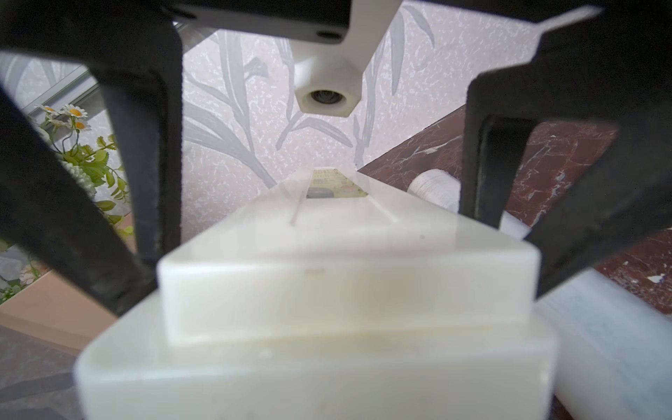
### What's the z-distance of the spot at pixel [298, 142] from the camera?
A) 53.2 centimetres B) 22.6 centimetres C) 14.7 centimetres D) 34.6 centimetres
A

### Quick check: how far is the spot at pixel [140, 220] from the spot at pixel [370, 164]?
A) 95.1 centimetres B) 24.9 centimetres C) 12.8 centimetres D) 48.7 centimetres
D

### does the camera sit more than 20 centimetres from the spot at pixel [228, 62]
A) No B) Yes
B

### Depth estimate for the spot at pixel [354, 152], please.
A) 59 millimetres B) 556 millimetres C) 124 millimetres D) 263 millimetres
B

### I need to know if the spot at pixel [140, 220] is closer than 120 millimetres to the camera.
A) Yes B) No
A

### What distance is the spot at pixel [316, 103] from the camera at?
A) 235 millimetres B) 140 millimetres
B

